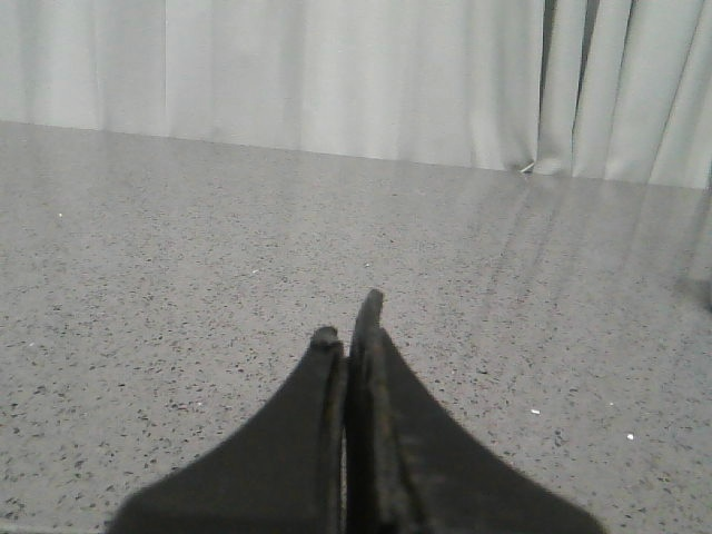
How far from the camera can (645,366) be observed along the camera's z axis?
0.321 m

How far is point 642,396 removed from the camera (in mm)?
292

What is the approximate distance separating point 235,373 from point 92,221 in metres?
0.244

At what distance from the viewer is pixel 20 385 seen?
248 mm

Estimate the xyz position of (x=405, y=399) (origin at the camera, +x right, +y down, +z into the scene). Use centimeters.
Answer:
(0.8, 2.5, 8.7)

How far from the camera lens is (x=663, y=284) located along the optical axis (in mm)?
447

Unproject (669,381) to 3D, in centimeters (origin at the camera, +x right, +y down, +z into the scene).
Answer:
(17.6, 7.8, 31.0)

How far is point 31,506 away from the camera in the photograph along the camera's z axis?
0.622 ft

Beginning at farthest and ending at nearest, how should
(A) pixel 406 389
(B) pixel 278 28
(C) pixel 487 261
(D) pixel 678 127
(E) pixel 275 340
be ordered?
(D) pixel 678 127 → (B) pixel 278 28 → (C) pixel 487 261 → (E) pixel 275 340 → (A) pixel 406 389

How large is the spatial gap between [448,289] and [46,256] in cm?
27.9

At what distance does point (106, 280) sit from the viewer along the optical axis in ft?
1.150

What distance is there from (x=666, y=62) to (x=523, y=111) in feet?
0.667

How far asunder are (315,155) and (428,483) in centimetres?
72.5

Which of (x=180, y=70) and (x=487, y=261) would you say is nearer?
(x=487, y=261)

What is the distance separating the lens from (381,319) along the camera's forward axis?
0.336 meters

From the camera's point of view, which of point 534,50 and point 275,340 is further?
point 534,50

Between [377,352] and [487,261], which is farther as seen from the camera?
[487,261]

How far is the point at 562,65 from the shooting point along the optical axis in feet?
2.447

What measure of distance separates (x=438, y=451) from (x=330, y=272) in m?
0.329

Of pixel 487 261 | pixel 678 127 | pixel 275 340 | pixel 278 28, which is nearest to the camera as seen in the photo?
pixel 275 340

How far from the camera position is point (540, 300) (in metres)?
0.390

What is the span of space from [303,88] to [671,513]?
646mm

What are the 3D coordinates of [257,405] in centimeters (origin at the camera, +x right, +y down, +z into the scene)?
(-4.6, 7.5, 25.1)
